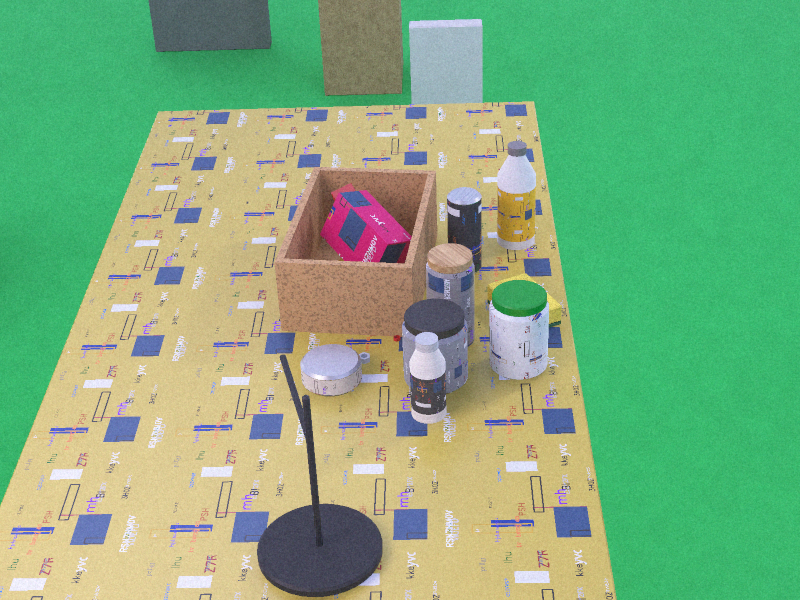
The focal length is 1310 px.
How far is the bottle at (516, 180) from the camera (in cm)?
218.3
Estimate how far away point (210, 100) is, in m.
4.836
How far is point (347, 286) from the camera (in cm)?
189.9
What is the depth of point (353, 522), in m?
1.583
